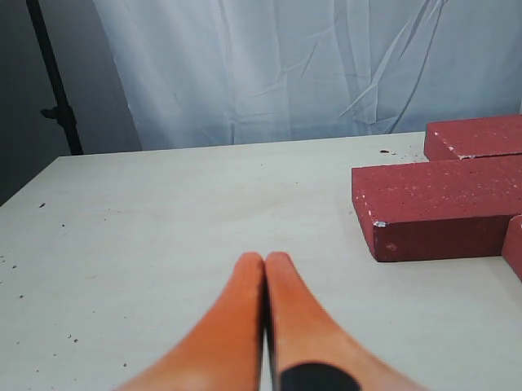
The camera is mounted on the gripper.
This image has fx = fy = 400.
Projected onto the approach axis, the distance from the fingertips to the brick at (441,209) comes to 25.5 cm.
Horizontally, the brick at (441,209) is offset from the gripper to the right.
